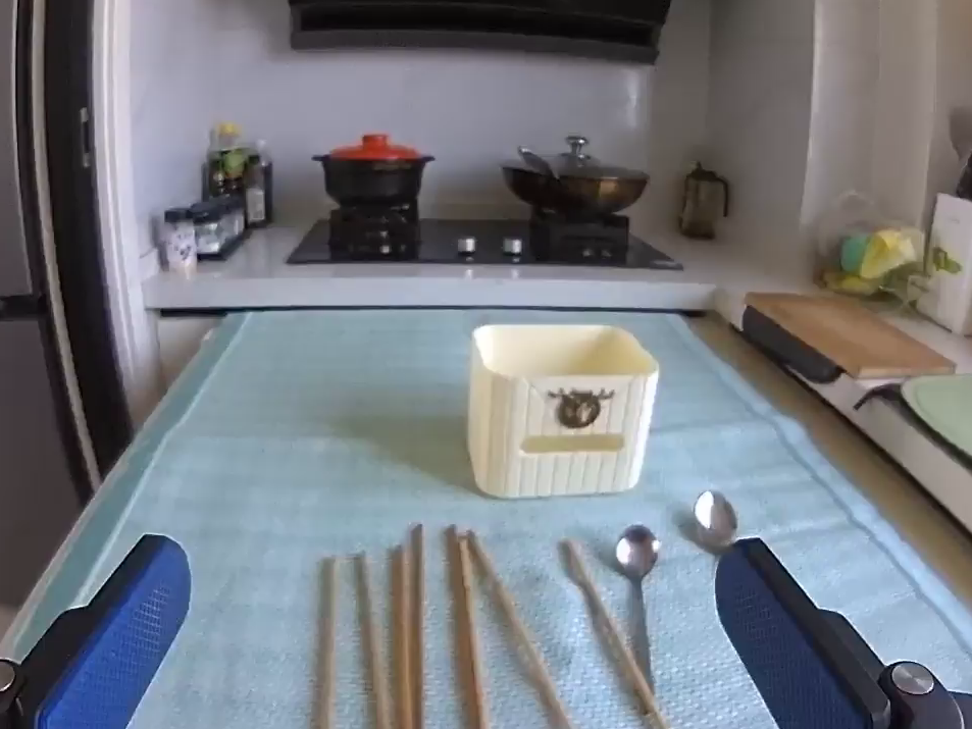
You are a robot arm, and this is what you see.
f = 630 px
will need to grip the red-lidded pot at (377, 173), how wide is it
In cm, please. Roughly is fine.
about 20 centimetres
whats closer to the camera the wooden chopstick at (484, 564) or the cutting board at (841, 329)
the wooden chopstick
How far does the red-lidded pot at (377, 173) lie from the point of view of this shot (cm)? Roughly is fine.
about 119 centimetres
